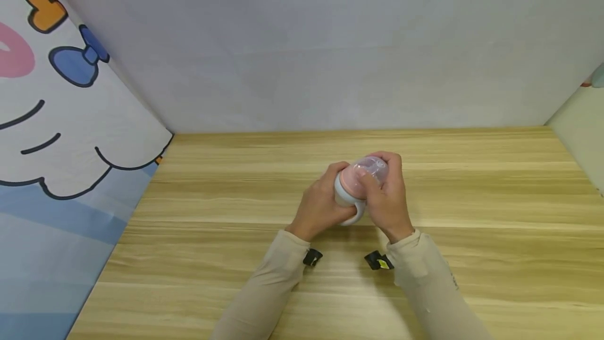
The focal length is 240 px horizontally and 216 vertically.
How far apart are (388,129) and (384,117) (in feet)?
0.123

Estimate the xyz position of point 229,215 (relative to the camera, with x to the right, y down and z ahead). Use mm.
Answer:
(-173, 111, 544)

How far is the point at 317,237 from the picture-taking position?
0.490 m

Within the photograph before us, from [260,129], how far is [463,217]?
53.8 cm

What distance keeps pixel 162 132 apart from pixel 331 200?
55.1cm

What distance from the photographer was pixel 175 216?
553 mm

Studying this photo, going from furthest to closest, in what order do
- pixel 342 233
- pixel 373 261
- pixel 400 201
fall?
pixel 342 233, pixel 373 261, pixel 400 201

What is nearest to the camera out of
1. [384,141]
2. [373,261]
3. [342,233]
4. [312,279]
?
[373,261]

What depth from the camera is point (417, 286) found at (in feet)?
1.064

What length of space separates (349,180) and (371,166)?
0.136 feet

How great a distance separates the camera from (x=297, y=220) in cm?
40.3

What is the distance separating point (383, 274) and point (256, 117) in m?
0.519

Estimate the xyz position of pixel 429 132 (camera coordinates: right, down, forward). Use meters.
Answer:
(0.303, -0.104, 0.591)

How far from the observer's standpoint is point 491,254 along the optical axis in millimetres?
437

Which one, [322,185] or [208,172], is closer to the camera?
[322,185]

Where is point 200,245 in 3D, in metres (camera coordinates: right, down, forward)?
(-0.223, 0.174, 0.507)

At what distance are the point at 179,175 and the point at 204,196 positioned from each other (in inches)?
4.34

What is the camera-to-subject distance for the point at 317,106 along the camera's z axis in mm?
625

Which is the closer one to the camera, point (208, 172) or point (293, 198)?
point (293, 198)

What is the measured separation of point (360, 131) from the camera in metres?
0.627

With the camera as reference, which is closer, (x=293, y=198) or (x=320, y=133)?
(x=293, y=198)

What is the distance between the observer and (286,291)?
36.6 cm

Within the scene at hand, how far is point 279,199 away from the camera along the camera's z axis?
55.9 centimetres
